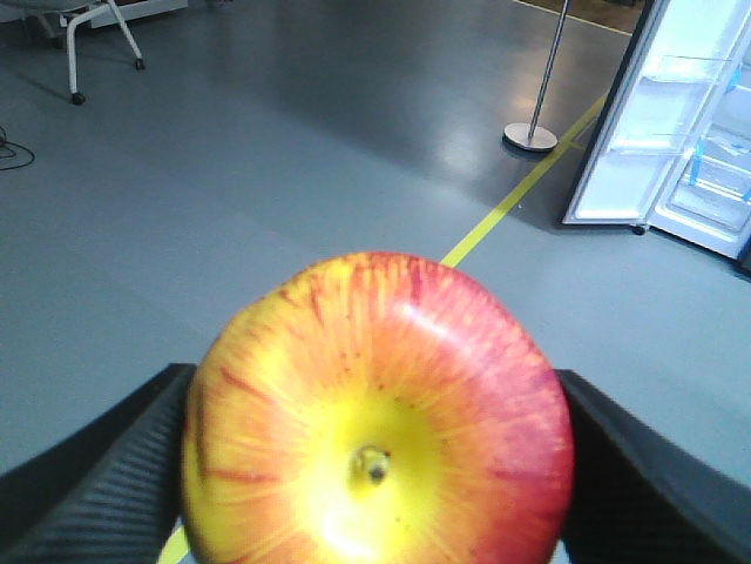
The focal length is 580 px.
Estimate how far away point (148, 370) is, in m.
1.537
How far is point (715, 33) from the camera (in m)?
1.840
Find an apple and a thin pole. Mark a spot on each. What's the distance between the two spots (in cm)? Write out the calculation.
Apple: pixel (377, 417), depth ~ 10.0 cm
Thin pole: pixel (535, 116), depth ~ 282.2 cm
Offset in the image plane ~ 108.1 cm
Depth offset = 282.2 - 10.0 = 272.2 cm
Distance = sqrt(offset in the image plane**2 + depth offset**2) = sqrt(108.1**2 + 272.2**2) = 292.9 cm
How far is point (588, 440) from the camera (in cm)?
10.0
